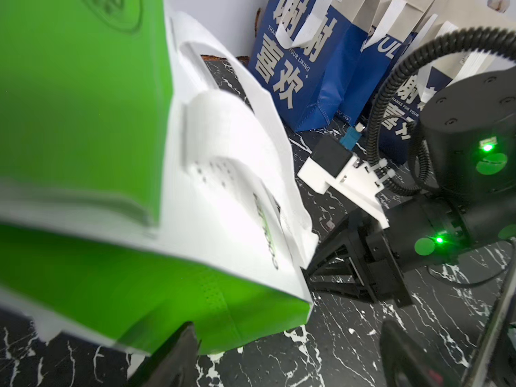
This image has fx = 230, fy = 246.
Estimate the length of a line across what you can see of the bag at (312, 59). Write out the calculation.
Real size ≈ 20.3 cm
Edge pixels: (255, 40), (352, 73)
Size in pixels = √((352 - 255)² + (73 - 40)²) = 102 px
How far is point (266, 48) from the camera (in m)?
0.453
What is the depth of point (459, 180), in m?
0.156
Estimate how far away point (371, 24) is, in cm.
36.5
